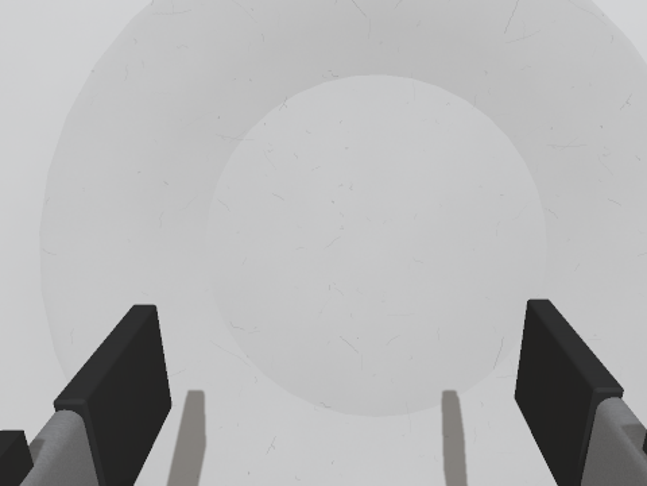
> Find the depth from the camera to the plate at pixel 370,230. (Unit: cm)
17.7 centimeters
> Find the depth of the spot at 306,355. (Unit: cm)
17.6 centimeters
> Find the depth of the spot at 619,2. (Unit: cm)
18.2 centimeters
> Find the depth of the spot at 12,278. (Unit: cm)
18.5 centimeters
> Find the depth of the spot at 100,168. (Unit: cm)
16.7 centimeters
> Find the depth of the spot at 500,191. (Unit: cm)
17.6 centimeters
